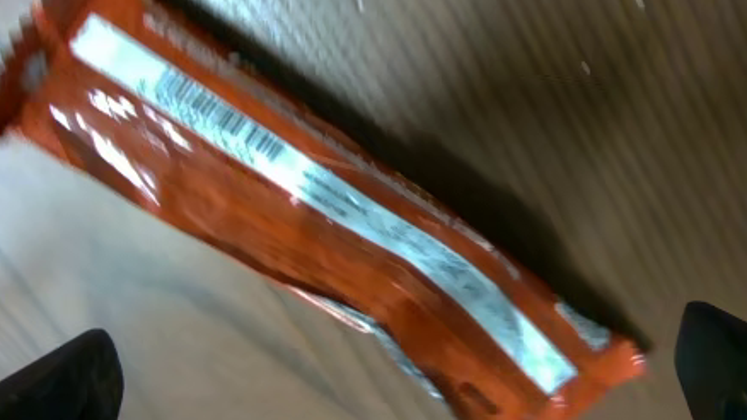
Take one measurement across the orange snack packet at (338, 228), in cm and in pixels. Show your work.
Actual size ≈ 17.1 cm
Edges: (25, 23), (597, 397)
Size in pixels = √((597 - 25)² + (397 - 23)²) = 683 px
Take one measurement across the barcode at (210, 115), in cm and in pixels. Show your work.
Actual size ≈ 3.2 cm
Edges: (157, 81), (276, 158)
Size in pixels = √((276 - 157)² + (158 - 81)²) = 142 px
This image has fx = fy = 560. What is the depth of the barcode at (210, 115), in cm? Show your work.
Distance = focal length · actual size / size in pixels = 560 · 3.2 / 142 = 12.6 cm
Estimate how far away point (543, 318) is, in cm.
14.0
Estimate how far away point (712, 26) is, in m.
0.119
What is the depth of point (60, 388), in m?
0.074
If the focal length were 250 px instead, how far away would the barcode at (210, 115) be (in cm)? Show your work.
Distance = focal length · actual size / size in pixels = 250 · 3.2 / 142 = 5.6 cm
